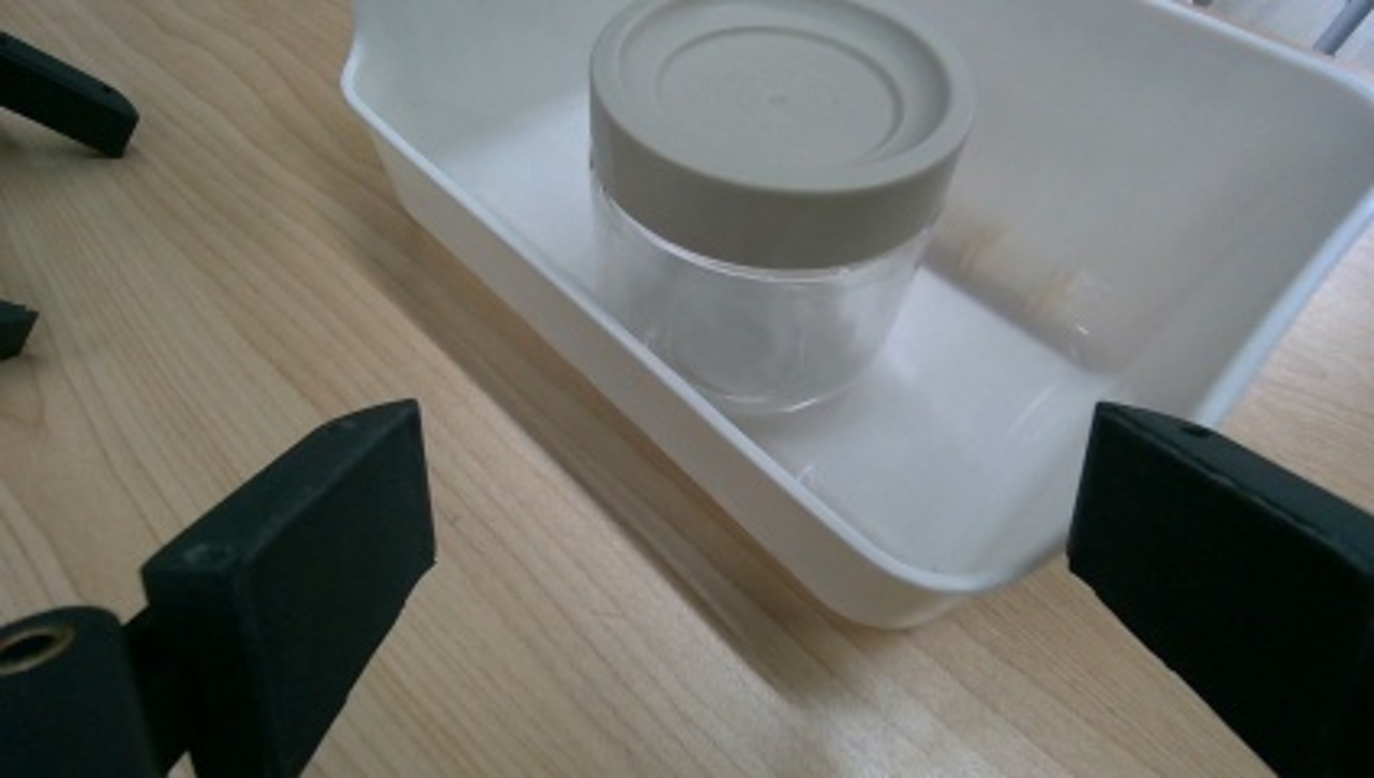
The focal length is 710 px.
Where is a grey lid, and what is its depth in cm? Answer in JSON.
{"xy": [785, 108], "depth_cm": 14.5}
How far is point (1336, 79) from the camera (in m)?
0.151
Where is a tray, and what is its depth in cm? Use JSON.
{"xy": [1161, 205], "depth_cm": 18.5}
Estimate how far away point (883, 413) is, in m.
0.203
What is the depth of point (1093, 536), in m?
0.089
